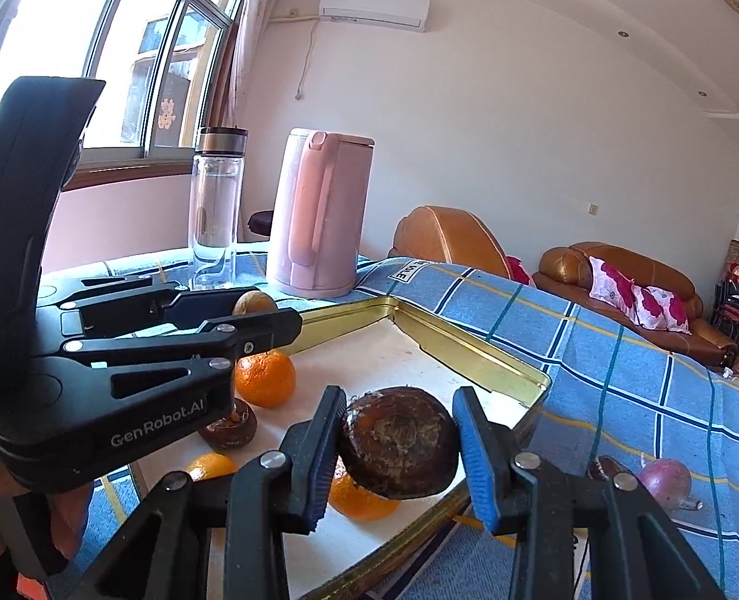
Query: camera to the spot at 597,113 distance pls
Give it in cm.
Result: Approx. 203.8 centimeters
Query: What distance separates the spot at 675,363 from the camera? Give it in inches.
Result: Approx. 10.8 inches
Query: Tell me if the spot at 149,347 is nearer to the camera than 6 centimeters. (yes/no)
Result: No
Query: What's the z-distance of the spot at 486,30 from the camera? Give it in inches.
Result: Approx. 73.6 inches
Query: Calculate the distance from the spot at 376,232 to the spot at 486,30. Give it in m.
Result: Approx. 1.891 meters
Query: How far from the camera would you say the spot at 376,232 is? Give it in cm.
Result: Approx. 251.0 centimeters
